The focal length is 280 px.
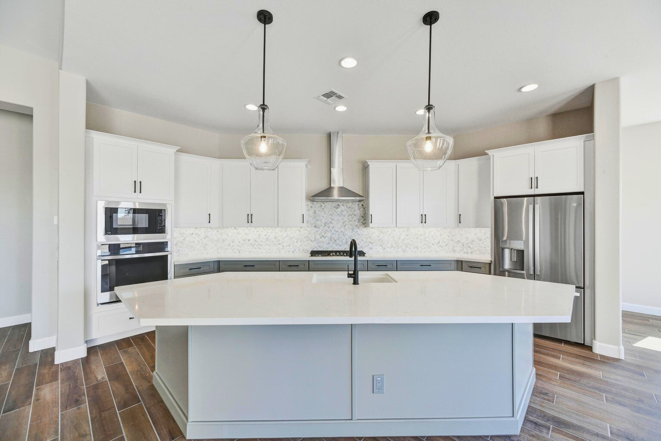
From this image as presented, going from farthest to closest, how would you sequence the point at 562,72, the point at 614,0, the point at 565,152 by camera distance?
1. the point at 565,152
2. the point at 562,72
3. the point at 614,0

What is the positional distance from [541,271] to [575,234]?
549mm

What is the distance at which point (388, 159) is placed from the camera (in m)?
4.70

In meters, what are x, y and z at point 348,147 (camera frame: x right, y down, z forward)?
(0.31, -1.24, 4.70)

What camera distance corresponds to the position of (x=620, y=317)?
278 centimetres

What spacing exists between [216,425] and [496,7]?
3256 millimetres

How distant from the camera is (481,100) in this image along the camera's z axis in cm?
328

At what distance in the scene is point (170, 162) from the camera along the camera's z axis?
141 inches

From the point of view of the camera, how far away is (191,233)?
4309mm

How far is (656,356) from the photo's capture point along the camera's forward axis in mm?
2818

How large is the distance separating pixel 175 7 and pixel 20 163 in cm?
343

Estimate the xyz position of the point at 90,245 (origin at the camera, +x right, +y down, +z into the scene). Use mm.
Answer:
(-2541, 267, 2939)

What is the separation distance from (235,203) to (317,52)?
268 centimetres

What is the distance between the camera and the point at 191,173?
404cm

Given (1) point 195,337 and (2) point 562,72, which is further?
(2) point 562,72

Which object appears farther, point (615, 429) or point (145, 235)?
point (145, 235)

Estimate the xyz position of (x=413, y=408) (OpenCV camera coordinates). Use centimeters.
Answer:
(53, 119, 175)

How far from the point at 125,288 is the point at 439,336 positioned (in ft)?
7.36

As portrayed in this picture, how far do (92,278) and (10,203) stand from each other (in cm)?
182

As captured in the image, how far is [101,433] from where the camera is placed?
1.79m

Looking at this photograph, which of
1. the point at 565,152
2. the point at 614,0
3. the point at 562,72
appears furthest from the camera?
the point at 565,152

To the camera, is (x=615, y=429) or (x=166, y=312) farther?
(x=615, y=429)

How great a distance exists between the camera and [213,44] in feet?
7.39
